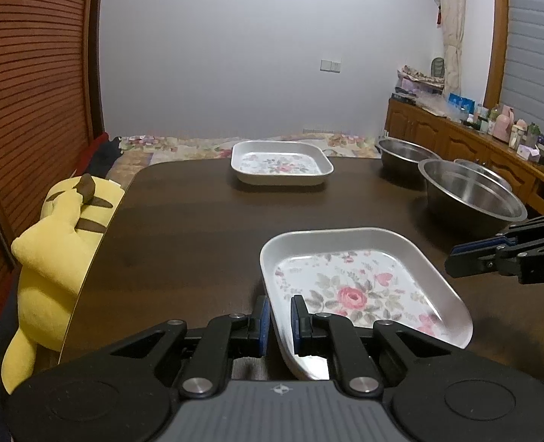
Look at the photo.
For this image, determine the depth of the spot at (114,242).
Approximately 0.269 m.
Tell me the distance from the camera to the spot at (367,246).
Approximately 0.241 m.
What's the camera depth reading for the spot at (430,209)?
Approximately 0.354 m.
